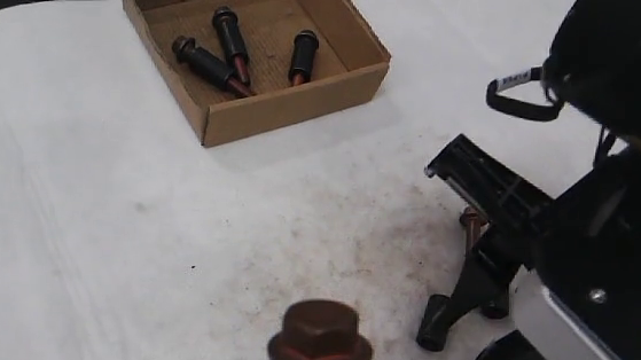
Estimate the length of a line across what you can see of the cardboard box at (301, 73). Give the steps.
Physical size: about 16.8 cm
Endpoints: (161, 73), (385, 73)
Size in pixels = 385 - 161 = 224 px
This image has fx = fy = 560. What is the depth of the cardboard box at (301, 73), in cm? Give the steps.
Depth = focal length * physical size / size in pixels = 560 * 16.8 / 224 = 42.0 cm
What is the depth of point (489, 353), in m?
0.31
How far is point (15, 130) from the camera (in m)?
0.38
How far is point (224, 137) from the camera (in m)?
0.40
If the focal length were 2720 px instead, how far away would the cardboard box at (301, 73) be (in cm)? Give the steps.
Depth = focal length * physical size / size in pixels = 2720 * 16.8 / 224 = 204.0 cm
